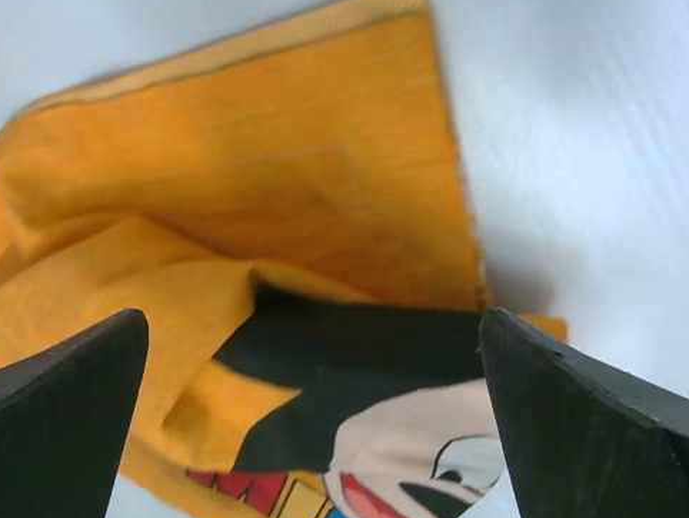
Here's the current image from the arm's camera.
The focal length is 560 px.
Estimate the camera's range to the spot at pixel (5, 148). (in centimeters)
31.8 centimeters.
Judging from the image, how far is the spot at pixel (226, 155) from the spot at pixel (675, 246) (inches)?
7.6 inches.
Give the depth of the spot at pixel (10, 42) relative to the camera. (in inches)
10.9 inches.
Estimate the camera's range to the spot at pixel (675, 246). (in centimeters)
21.5 centimeters.
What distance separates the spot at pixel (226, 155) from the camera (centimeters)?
26.3 centimeters.
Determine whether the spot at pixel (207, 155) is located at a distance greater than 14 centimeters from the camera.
Yes.
